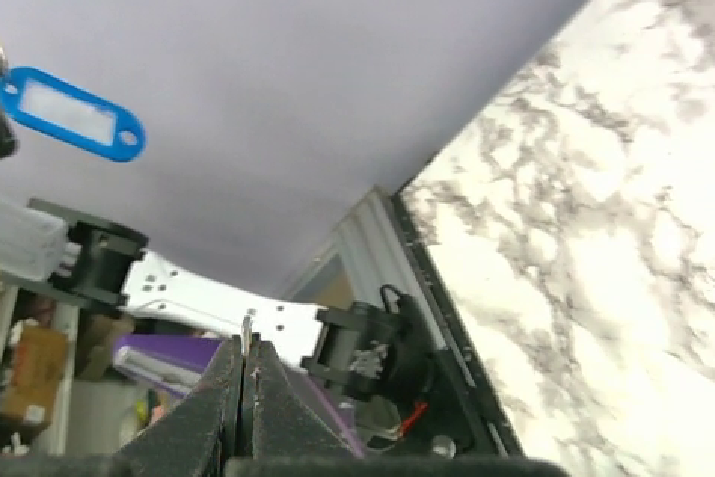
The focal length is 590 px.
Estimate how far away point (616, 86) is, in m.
0.566
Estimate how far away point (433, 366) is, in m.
0.617
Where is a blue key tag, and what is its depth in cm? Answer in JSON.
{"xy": [36, 98], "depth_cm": 18.6}
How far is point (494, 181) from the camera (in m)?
0.652
